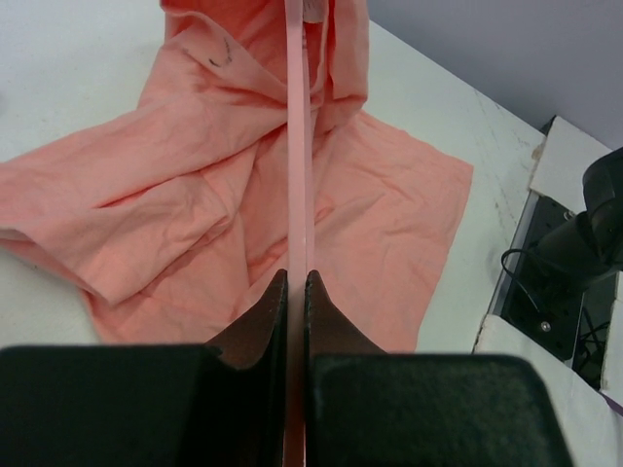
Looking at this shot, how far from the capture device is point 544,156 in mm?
513

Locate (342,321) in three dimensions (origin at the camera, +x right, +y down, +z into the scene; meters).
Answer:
(0.006, 0.023, 0.101)

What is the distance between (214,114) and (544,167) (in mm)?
427

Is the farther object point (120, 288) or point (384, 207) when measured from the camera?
point (384, 207)

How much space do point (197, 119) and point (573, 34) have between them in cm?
51.4

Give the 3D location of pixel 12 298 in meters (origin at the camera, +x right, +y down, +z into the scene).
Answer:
(-0.203, 0.041, 0.249)

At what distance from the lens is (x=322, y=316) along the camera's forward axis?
0.104m

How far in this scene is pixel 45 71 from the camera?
35.4cm

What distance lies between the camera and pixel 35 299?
0.828 feet

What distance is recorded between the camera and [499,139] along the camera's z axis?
0.515 metres

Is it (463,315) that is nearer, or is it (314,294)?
(314,294)

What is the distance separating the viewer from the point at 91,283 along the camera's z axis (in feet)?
0.773

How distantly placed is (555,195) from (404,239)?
245 millimetres

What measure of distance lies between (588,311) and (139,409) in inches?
18.41

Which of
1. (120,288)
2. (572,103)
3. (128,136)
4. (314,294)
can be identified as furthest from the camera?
(572,103)

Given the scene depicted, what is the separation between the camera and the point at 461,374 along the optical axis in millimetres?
34

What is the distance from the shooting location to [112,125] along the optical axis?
0.292 m

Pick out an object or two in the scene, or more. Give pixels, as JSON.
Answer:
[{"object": "hanger", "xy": [296, 146]}]
